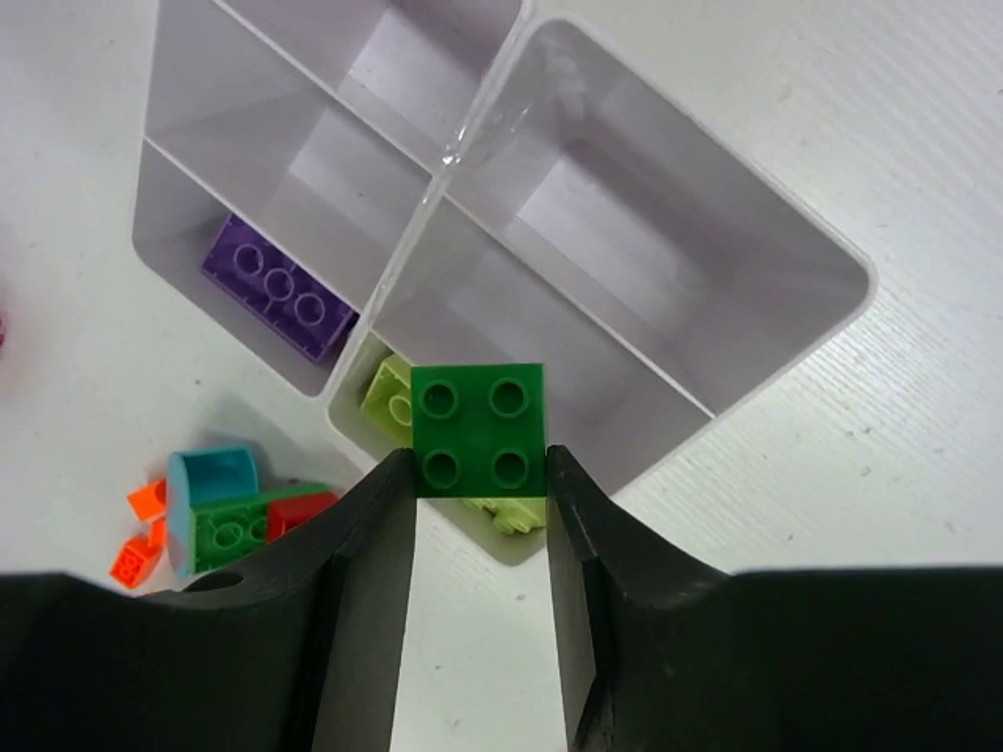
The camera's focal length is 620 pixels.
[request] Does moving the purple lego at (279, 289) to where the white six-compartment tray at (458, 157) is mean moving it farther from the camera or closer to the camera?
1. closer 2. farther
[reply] 1
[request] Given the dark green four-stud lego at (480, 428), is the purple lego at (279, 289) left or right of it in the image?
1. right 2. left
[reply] 2
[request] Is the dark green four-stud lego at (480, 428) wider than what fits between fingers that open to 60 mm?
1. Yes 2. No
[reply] 2
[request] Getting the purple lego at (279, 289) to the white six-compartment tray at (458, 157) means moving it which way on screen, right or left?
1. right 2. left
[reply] 1
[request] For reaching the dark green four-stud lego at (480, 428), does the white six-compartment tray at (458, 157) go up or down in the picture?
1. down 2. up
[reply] 1
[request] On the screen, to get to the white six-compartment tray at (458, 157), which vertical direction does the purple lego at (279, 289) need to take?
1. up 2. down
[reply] 1
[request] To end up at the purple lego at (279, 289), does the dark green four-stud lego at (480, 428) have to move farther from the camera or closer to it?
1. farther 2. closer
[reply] 1
